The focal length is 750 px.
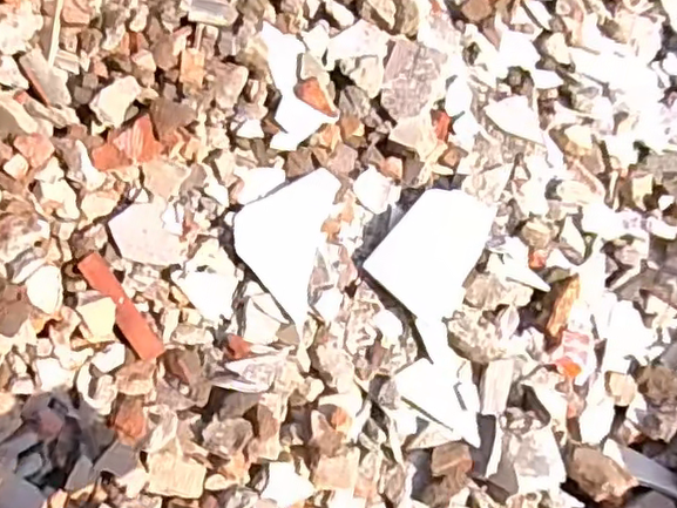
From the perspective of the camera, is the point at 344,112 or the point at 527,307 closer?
the point at 344,112

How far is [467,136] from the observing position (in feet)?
5.300

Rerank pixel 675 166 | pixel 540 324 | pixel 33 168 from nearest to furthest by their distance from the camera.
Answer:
pixel 33 168 → pixel 540 324 → pixel 675 166

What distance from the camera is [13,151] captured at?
111.6 centimetres

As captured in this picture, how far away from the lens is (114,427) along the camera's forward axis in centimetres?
121.6

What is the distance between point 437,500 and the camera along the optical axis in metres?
1.425

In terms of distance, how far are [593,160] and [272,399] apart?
100.5 centimetres

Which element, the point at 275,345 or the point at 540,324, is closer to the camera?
the point at 275,345

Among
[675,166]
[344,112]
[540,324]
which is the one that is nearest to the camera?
[344,112]

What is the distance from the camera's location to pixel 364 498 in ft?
4.657

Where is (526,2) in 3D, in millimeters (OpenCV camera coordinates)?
(438, -595, 1807)

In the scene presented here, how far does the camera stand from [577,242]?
1.771 meters

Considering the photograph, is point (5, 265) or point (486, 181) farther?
point (486, 181)

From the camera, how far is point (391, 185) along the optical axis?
146.6cm

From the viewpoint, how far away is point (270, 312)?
1.292 metres

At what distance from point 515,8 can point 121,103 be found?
1023 millimetres

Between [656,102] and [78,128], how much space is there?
1430 millimetres

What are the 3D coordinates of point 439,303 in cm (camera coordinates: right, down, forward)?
(18.5, 9.2, 143.7)

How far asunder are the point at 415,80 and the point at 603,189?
0.622 m

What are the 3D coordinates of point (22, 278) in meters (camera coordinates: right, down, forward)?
(-0.502, 0.040, 1.139)

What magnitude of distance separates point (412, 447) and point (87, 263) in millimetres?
691

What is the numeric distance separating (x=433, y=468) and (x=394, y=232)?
17.42 inches

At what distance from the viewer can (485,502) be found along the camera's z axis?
5.141ft
